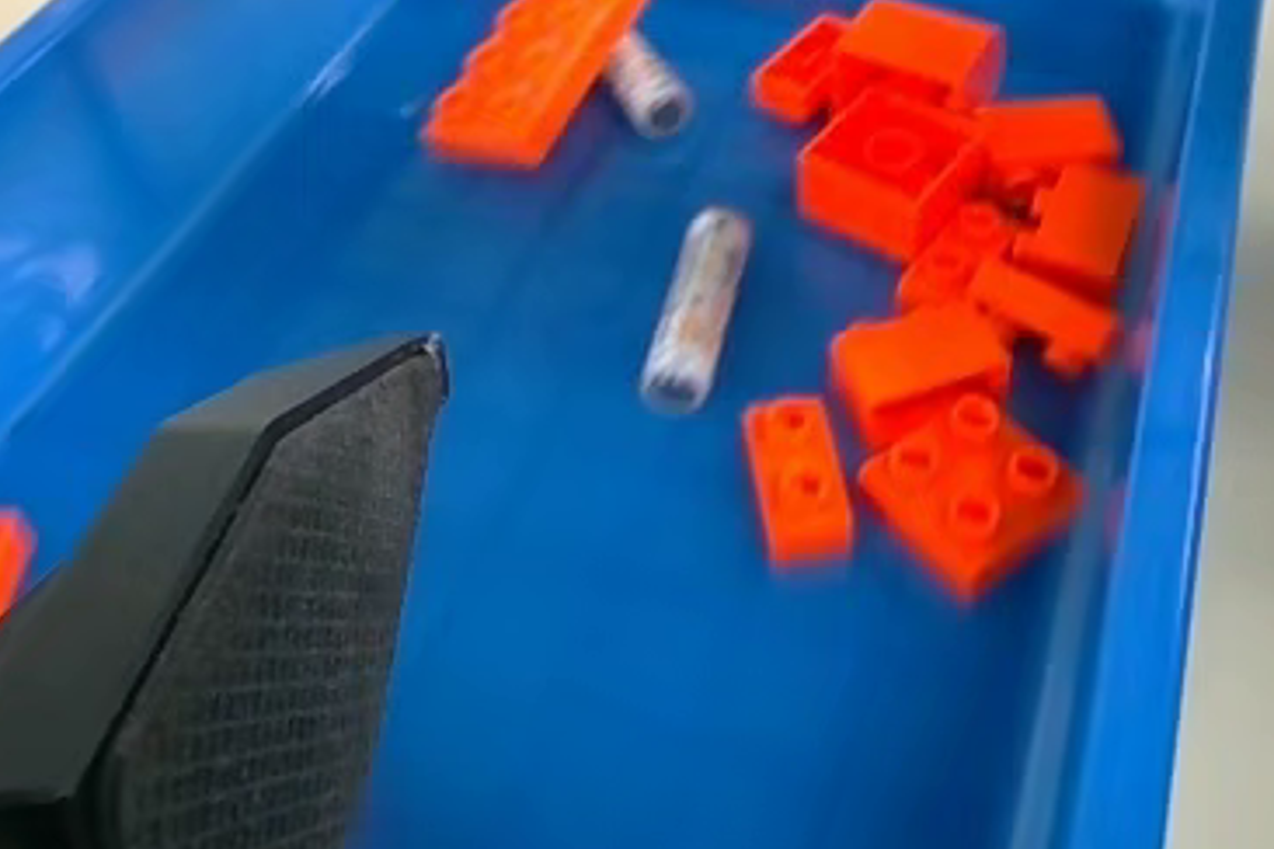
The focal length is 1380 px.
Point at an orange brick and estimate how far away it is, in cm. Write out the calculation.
Pixel: (784, 433)
Edge pixels: (782, 402), (816, 562)
Apparent size = sqrt((816 - 782)^2 + (562 - 402)^2) = 164 px
Actual size: about 3.0 cm
Distance = focal length * actual size / apparent size = 1380 * 3.0 / 164 = 25.2 cm
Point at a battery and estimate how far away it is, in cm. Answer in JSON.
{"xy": [715, 241], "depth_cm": 27.1}
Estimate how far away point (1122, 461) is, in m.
0.198
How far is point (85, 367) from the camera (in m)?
0.260
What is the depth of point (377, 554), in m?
0.086
